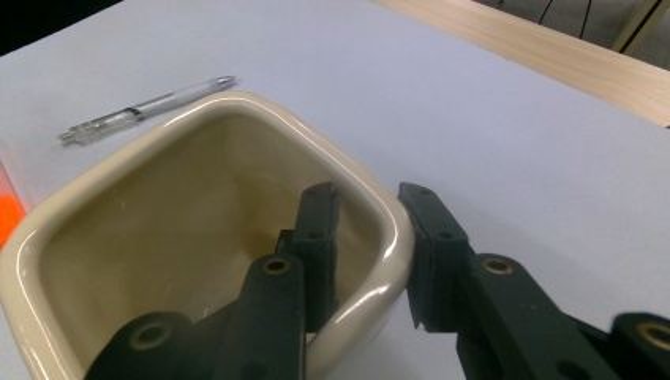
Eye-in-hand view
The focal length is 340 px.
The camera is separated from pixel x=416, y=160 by 24.8 centimeters.
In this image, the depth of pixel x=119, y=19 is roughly 38.2 centimeters.
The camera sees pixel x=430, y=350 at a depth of 18.0 centimeters.
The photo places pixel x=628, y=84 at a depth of 30.5 centimeters.
